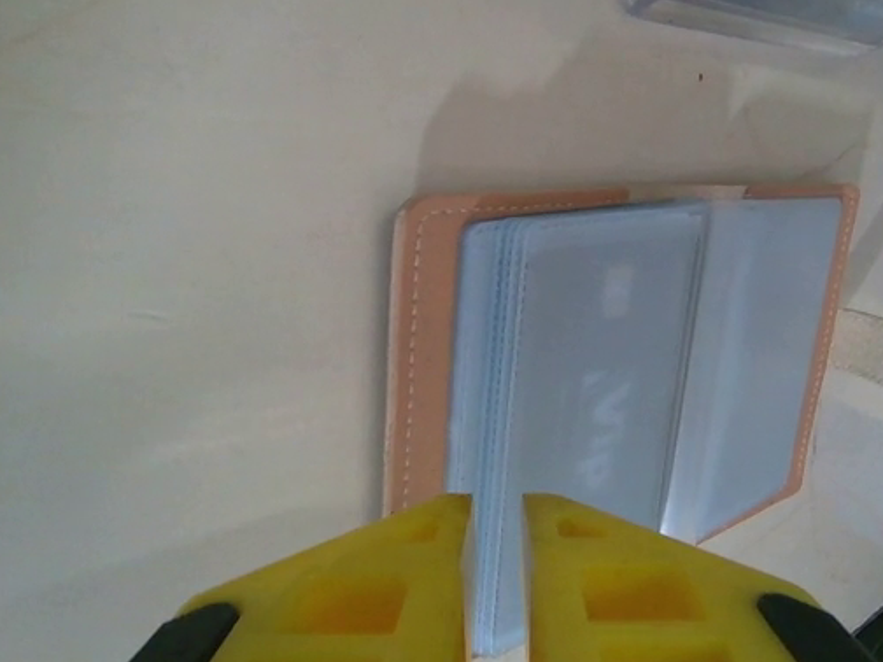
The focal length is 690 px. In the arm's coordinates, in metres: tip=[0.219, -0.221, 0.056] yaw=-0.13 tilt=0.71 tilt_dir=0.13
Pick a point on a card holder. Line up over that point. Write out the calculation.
Card holder: pixel (626, 361)
Spot straight below the gripper: (352, 420)
Gap right in the picture ~ 0.061 m
Gap up in the picture ~ -0.002 m
Picture right, in the arm's axes = (cos(yaw), sin(yaw)) = (cos(-0.13), sin(-0.13)) = (0.992, -0.130)
Picture up, in the arm's axes = (-sin(yaw), cos(yaw)) = (0.130, 0.992)
Move = gap right * picture right + gap up * picture up = 0.061 * (0.992, -0.130) + (-0.002) * (0.130, 0.992) = (0.060, -0.010) m
Goal = tip + move = (0.219, -0.221) + (0.060, -0.010) = (0.279, -0.231) m
Length of the move = sqrt(0.060**2 + (-0.010)**2) = 0.061 m
Already lined up (within 0.02 m)? 0.061 >= 0.02, so no
